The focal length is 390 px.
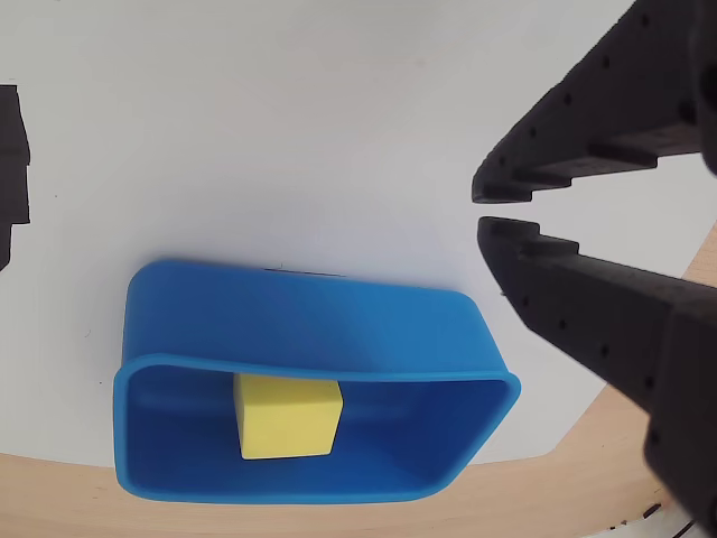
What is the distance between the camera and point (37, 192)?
0.808 feet

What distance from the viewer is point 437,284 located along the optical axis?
1.080 ft

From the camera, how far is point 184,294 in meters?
0.26

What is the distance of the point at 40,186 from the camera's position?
9.63 inches

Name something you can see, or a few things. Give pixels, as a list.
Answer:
- white board (281, 123)
- yellow cube (288, 417)
- blue rectangular bin (308, 336)

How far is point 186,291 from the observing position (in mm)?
259

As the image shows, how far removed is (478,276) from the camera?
0.33m
